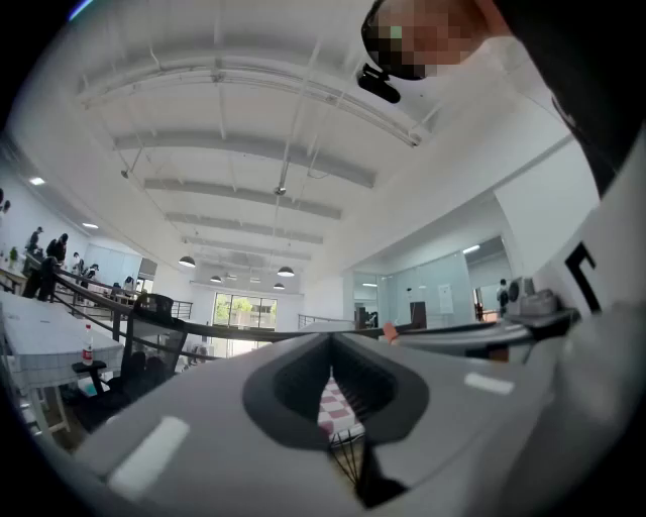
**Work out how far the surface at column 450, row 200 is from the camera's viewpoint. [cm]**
around 145 centimeters

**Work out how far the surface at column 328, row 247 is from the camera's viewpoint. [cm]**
around 476 centimeters

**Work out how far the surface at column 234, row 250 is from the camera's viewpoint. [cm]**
around 505 centimeters

